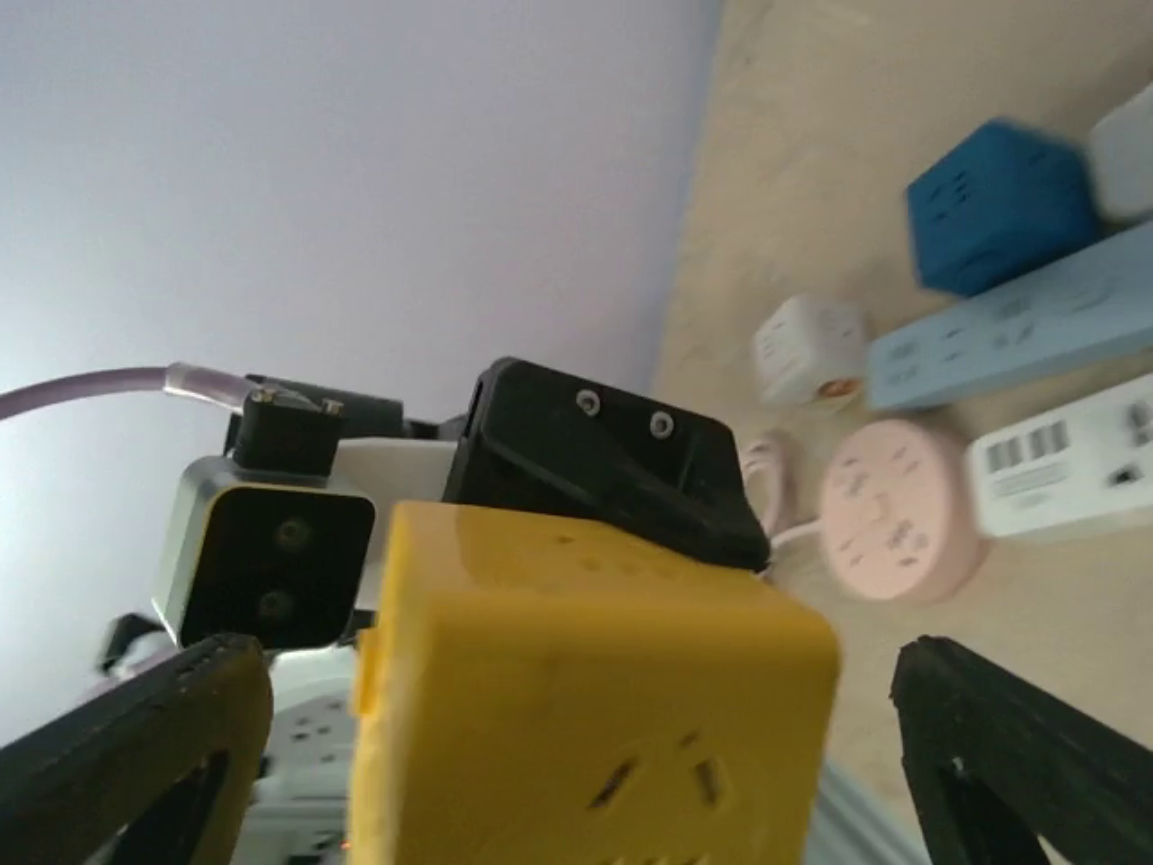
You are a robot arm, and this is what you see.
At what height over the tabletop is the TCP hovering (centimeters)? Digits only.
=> 27.8
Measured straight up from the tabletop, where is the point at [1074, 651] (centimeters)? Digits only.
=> 0.0
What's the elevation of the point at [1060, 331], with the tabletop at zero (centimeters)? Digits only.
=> 2.7
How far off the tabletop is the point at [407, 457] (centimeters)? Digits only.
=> 29.7
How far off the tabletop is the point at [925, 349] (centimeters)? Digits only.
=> 2.7
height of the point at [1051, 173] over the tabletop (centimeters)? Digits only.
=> 3.2
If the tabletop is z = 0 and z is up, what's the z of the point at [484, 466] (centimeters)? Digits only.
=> 27.9
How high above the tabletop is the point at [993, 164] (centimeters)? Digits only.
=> 5.9
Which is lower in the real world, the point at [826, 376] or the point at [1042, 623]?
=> point at [1042, 623]
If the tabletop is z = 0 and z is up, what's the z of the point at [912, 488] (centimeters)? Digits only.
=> 2.9
